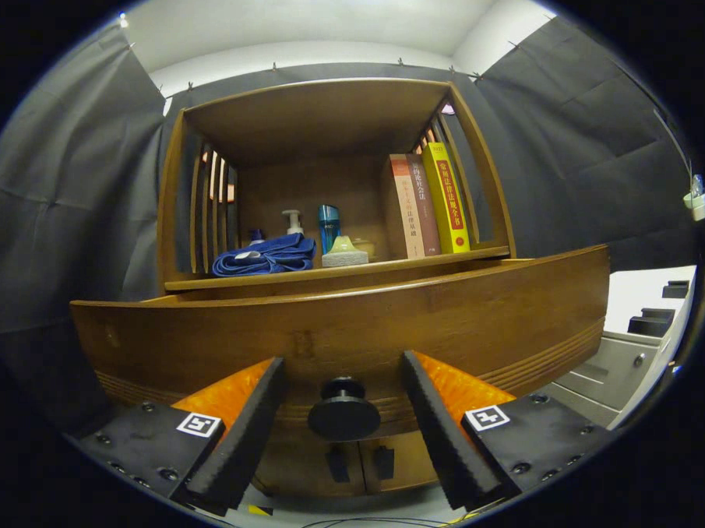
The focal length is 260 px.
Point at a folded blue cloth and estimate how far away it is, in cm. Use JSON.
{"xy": [263, 255], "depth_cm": 50.0}
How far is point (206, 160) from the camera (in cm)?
57.0
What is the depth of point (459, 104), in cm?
40.0
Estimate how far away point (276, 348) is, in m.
0.155
